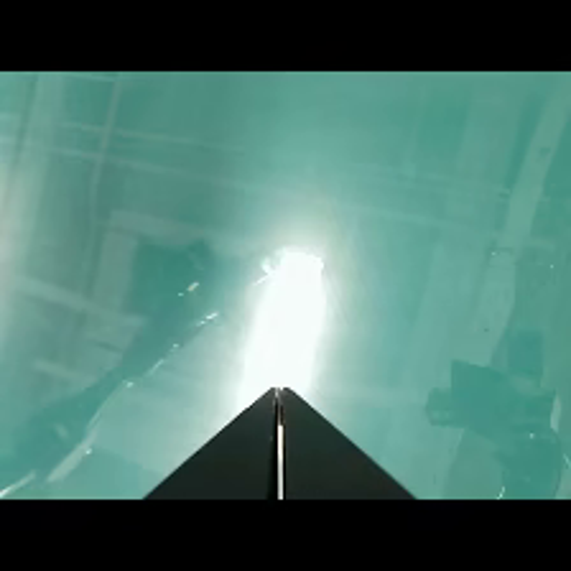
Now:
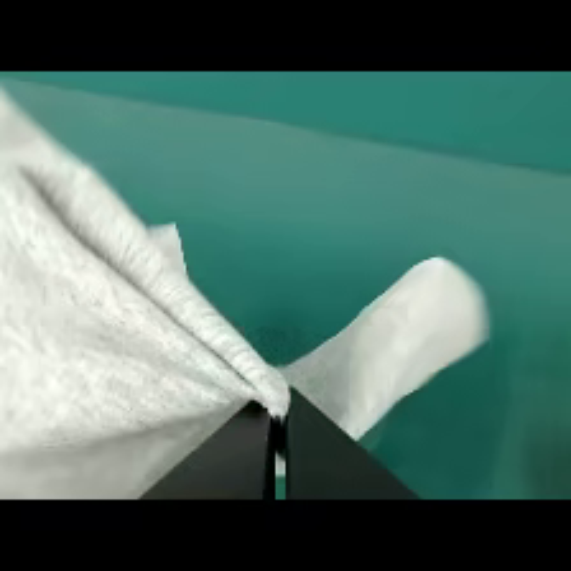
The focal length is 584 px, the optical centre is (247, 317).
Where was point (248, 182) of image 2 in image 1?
out of view
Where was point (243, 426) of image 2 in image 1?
on the gripper
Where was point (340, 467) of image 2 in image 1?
on the gripper
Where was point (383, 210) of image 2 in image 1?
out of view
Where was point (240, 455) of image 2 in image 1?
on the gripper
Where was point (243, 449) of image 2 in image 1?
on the gripper
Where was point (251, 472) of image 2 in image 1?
on the gripper
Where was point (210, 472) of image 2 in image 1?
on the gripper
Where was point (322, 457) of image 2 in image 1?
on the gripper
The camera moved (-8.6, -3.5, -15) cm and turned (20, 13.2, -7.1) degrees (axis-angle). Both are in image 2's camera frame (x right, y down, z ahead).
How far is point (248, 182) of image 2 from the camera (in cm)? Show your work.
In image 1: out of view, so can't triangulate
Depth by eye ≈ 64.9 cm
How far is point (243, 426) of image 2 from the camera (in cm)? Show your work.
In image 1: it moves with the camera, so can't triangulate
Depth by eye ≈ 13.8 cm
